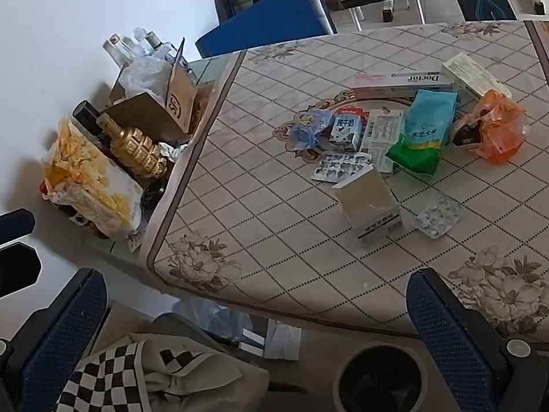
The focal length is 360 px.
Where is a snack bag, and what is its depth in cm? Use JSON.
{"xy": [496, 123], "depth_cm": 47.8}
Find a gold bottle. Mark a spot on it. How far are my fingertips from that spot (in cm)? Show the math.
Where the fingertips would meet: at (259, 267), depth: about 12.9 cm
Gold bottle: at (135, 149), depth: about 78.3 cm
Ahead = object depth - fingertip depth = 78.3 - 12.9 = 65.4 cm
Right of the fingertips: about -27.6 cm
Down from the fingertips: about -8.0 cm
Straight-line distance = sqrt(ahead^2 + right^2 + down^2) = sqrt(65.4^2 + (-27.6)^2 + (-8.0)^2) = 71.4 cm
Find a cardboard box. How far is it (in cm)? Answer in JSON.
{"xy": [167, 123], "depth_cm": 81.9}
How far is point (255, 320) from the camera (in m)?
1.266
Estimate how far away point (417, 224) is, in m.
0.512
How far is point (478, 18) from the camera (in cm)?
148.6
